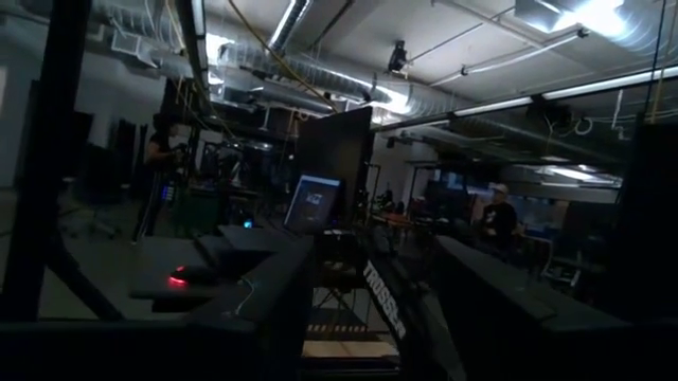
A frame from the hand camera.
- How far is pixel (303,113) from me, looking through this camera, in m?
- 5.60 m
- Give me the direct distance from pixel (522,174) to pixel (433,158). Measure in m.
- 1.34 m
- What's the distance to pixel (522,174) from the camera position, in m?
- 5.20 m
